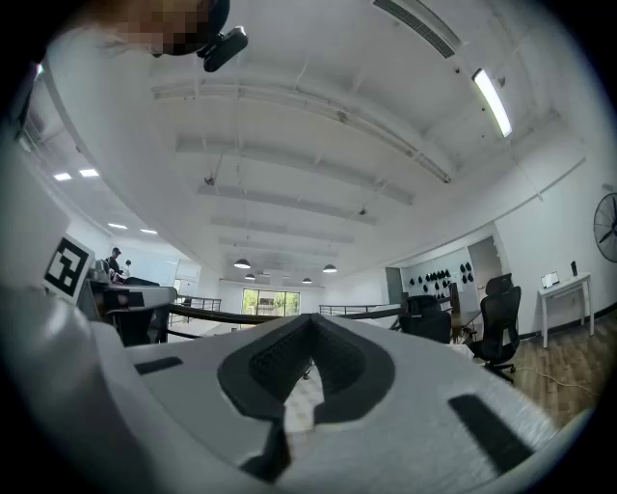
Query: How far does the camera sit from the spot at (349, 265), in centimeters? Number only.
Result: 598.2
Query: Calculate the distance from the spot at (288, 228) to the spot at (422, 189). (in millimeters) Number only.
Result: 4190
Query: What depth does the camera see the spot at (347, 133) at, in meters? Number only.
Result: 2.051
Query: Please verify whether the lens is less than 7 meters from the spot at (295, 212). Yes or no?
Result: yes
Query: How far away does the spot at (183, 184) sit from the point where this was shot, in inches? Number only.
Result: 112.2
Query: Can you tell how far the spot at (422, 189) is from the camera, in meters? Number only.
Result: 3.057
